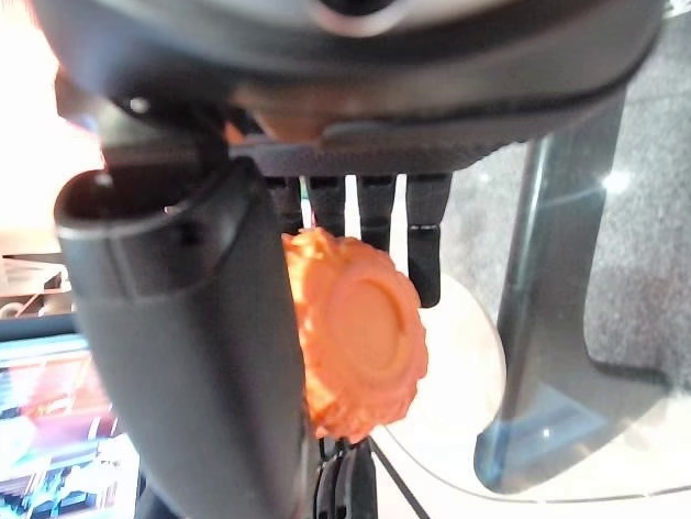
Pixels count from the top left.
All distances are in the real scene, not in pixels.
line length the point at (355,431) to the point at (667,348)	20.7 inches
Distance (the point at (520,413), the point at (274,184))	11.6 inches
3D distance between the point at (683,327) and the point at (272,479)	22.0 inches
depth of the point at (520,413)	11.4 inches
